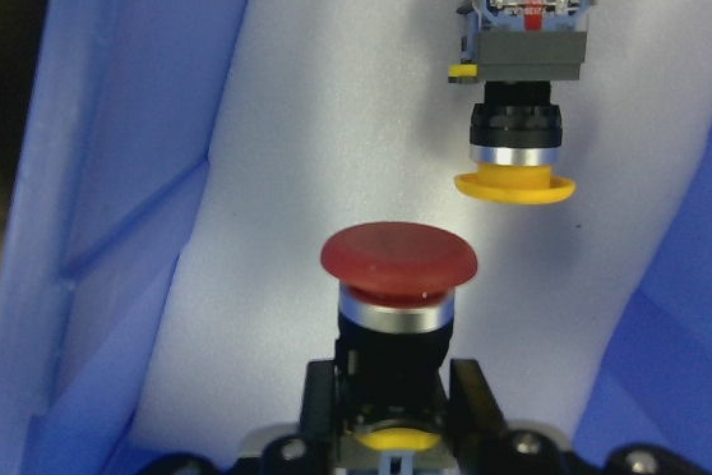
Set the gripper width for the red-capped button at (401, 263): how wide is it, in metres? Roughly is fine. Roughly 0.04 m.
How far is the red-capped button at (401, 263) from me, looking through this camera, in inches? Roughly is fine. Somewhere near 6 in.
